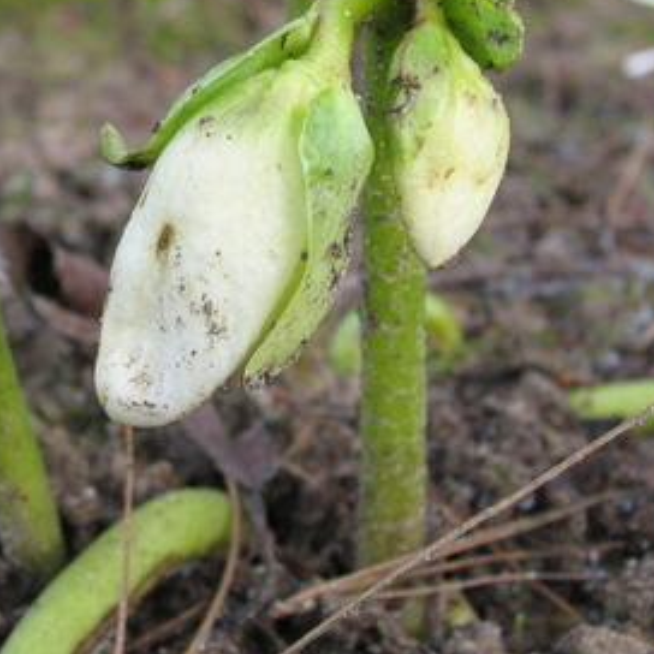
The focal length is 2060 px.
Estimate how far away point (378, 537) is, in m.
0.197
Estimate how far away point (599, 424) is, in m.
0.221
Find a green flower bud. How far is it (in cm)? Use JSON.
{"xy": [232, 244], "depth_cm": 15.6}
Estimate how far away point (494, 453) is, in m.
0.216
